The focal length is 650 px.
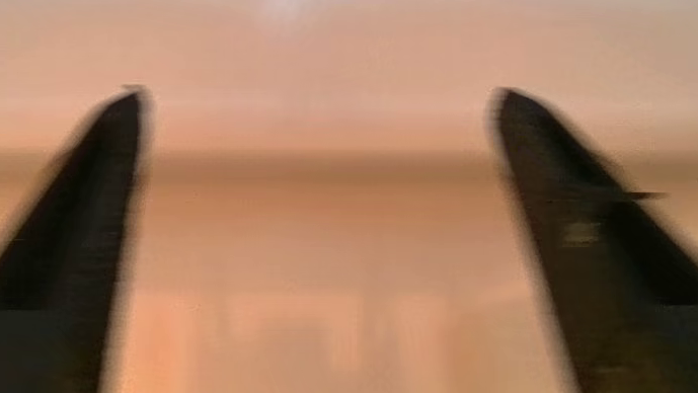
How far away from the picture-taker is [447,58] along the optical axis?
174 millimetres

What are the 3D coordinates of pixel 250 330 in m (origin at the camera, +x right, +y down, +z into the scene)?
(-0.031, 0.041, 0.202)

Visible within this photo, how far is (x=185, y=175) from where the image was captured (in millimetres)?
210

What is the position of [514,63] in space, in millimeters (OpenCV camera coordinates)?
(42, -35, 176)

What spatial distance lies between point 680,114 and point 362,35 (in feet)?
0.274

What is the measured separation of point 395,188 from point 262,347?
6.5 cm

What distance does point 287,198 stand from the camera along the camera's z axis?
0.212m

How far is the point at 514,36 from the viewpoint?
0.177 m

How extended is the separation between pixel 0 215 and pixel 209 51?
0.094 meters

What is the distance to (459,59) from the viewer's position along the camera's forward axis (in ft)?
0.573

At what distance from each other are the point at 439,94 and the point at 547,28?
0.114 feet

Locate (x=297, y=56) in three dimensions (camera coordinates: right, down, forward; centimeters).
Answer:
(-1.4, -3.7, 17.1)

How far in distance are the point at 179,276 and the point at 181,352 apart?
0.023m

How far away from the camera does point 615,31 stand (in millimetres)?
180

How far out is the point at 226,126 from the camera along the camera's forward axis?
161mm

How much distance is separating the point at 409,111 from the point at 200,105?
0.177 feet

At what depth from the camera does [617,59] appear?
178 millimetres

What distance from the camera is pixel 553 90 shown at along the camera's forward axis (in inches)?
6.90

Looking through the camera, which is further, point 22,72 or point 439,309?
point 439,309
